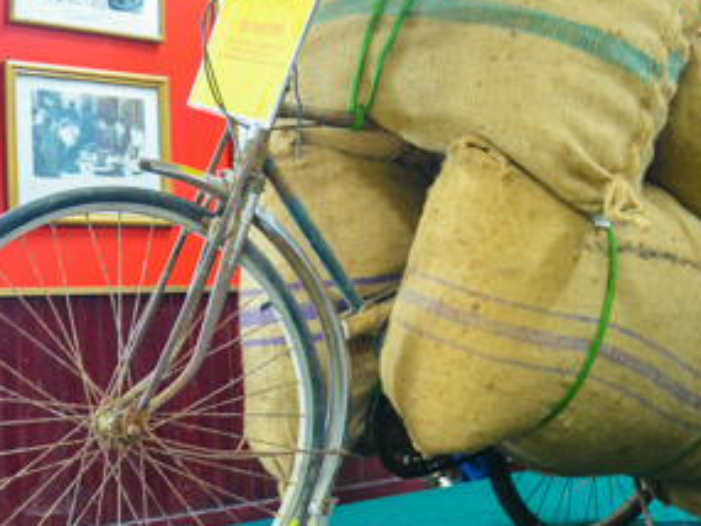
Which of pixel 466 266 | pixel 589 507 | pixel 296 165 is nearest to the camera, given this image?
pixel 466 266

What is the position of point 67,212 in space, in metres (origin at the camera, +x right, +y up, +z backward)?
(-0.35, 0.06, -1.41)

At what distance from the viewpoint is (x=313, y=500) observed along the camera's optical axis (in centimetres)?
159

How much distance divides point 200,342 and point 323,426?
8.9 inches

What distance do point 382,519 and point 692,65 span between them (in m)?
1.33

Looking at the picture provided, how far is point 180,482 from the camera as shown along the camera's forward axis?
3.46 metres

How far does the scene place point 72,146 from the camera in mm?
3246

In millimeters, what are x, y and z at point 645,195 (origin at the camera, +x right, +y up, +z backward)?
(452, 104, -1736)

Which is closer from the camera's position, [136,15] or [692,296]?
[692,296]

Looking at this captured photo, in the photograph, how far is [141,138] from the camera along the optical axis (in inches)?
133

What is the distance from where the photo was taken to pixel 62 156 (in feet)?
10.6

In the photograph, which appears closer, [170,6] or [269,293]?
[269,293]

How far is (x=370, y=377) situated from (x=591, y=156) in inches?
19.0

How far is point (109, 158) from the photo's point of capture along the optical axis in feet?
10.9

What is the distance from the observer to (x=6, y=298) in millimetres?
3103

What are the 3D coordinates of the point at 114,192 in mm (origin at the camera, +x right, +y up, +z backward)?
(-297, 89, -1450)

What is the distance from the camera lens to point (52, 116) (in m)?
3.21

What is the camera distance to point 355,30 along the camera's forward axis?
1.68 meters

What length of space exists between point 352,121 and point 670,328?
1.79ft

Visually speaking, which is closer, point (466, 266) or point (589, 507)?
point (466, 266)

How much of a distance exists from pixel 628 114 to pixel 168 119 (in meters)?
2.12

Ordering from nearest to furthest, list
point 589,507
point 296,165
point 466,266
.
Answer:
point 466,266 → point 296,165 → point 589,507

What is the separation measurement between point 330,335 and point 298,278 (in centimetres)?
12
